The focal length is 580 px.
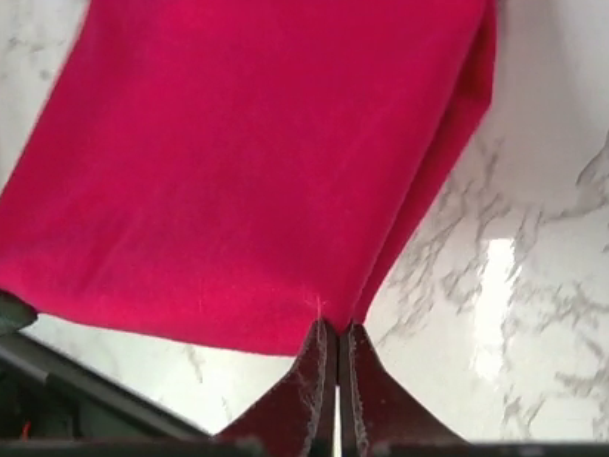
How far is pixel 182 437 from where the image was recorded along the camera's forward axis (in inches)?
15.43

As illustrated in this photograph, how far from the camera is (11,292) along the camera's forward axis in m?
0.257

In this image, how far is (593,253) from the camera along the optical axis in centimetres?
20.3

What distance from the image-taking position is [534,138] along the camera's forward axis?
210 millimetres

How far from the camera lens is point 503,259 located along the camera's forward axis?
0.741 ft

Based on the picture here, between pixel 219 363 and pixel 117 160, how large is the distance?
141 millimetres

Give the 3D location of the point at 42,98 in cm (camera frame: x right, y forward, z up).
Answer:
(-18.5, 42.5, 9.1)

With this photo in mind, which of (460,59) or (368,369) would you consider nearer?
(368,369)

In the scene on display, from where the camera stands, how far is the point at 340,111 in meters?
0.240

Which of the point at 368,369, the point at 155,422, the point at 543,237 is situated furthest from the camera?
the point at 155,422

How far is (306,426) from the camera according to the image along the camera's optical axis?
8.1 cm

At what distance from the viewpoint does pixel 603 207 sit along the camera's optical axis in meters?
0.198

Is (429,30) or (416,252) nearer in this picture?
(429,30)

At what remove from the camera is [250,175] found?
25.1 cm

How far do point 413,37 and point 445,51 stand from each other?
0.015 m

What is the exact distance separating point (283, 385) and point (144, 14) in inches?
10.36

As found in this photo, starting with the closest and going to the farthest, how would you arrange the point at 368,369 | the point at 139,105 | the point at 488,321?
the point at 368,369 < the point at 488,321 < the point at 139,105

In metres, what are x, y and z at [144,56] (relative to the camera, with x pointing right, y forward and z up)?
(-0.080, 0.301, 0.086)

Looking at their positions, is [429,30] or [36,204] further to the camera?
[36,204]

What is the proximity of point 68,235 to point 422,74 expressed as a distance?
0.536ft

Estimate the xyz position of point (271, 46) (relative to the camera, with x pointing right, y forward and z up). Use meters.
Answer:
(-0.014, 0.262, 0.081)

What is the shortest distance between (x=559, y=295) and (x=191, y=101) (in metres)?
0.185

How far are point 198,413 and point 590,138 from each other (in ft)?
0.945
